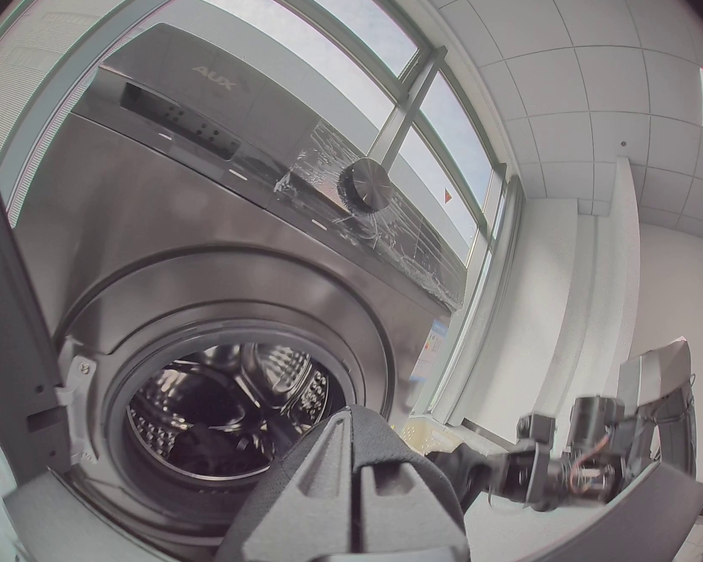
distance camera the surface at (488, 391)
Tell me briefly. Maybe 1.806 m.
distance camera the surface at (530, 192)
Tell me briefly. Maybe 2.192 m.
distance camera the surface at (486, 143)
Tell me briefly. Maybe 1.856 m.
